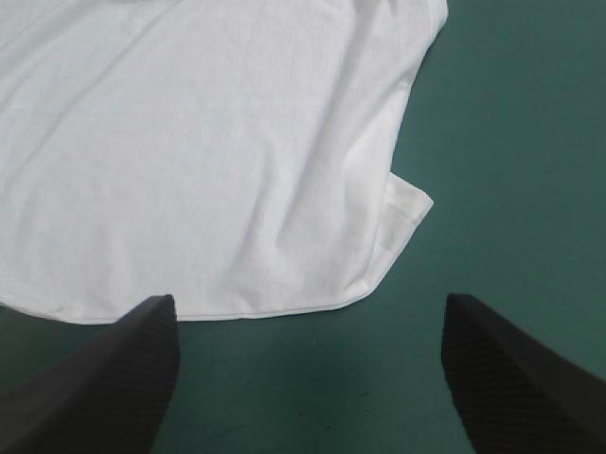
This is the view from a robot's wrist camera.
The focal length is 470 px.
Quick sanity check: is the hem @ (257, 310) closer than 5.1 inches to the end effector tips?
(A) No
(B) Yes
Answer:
(A) No
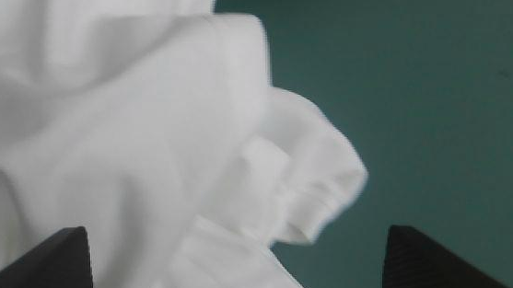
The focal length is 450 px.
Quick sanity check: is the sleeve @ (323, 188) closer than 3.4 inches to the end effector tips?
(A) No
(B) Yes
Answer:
(A) No
